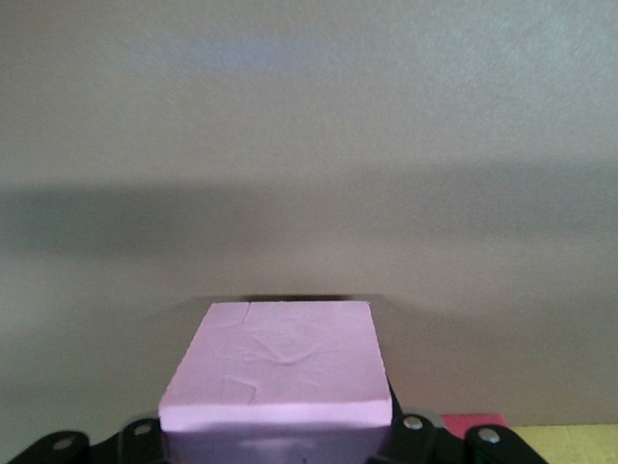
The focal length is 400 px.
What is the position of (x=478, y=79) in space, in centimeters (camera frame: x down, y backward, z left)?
(-5.7, -14.8, -6.4)

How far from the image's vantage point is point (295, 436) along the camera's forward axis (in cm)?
11.3

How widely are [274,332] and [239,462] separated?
0.148 ft

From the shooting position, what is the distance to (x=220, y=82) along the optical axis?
154 millimetres

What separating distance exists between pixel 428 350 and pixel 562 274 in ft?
0.215

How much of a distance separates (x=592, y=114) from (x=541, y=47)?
0.107ft

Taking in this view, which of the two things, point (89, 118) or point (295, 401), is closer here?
point (295, 401)

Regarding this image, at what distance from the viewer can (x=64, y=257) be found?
17.8 centimetres

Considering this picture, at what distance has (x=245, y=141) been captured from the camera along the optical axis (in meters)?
0.159

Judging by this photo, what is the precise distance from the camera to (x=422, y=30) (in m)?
0.145

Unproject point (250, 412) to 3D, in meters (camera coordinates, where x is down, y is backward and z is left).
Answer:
(0.051, -0.111, 0.016)

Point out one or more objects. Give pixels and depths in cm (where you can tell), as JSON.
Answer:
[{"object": "red block", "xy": [473, 424]}, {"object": "pink block", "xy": [277, 369], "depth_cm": 12.6}]

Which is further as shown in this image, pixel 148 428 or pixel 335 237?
pixel 335 237

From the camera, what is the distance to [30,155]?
6.54 inches

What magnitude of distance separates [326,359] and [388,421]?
1.08 inches

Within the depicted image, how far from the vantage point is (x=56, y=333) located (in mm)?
189

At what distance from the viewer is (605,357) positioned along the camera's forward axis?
17.4cm

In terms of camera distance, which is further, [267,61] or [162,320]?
[162,320]
